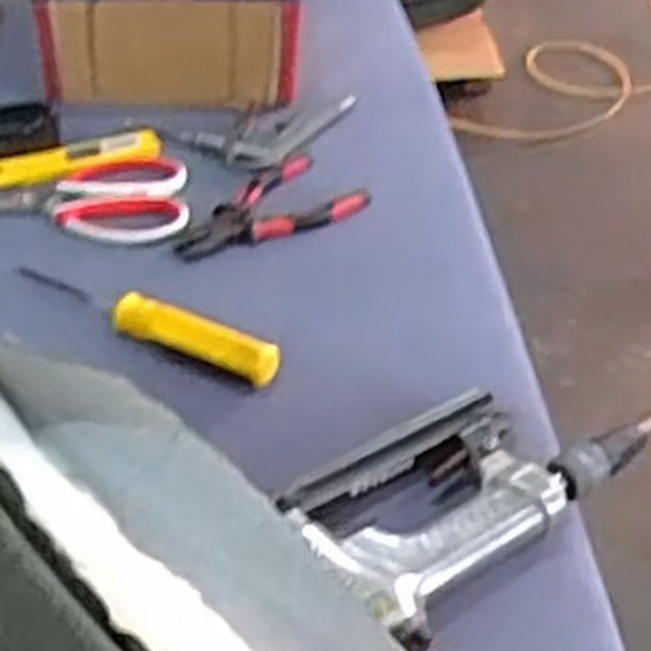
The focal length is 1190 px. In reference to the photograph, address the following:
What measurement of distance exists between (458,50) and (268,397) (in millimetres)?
1837

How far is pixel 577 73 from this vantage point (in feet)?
8.440

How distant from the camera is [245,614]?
44.3 cm

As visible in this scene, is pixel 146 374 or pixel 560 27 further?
pixel 560 27

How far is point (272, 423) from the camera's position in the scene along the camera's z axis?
73.4 centimetres

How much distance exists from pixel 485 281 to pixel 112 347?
0.862 ft

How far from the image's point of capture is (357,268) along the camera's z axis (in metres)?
0.841

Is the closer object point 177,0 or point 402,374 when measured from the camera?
point 402,374

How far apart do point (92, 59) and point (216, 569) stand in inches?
24.45

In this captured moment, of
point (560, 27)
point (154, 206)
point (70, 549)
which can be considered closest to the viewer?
point (70, 549)

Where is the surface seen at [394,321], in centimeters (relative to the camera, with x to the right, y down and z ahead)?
(4.6, -0.3, 79.3)

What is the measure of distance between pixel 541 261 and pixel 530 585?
145.4 centimetres

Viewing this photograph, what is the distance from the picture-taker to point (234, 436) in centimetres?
72.3

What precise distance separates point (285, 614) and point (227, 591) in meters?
0.025

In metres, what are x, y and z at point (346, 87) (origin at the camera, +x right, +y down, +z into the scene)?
(0.018, -0.209, 1.037)

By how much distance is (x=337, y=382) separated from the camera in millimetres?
757

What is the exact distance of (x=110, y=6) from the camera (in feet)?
3.082

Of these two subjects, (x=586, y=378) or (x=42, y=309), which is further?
(x=586, y=378)

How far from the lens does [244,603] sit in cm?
44.6

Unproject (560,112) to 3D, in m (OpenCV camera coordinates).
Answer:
(0.493, -0.448, 2.482)

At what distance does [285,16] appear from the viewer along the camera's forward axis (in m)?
0.971

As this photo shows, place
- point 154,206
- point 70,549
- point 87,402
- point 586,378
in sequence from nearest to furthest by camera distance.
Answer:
1. point 70,549
2. point 87,402
3. point 154,206
4. point 586,378

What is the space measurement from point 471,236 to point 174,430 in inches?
17.96
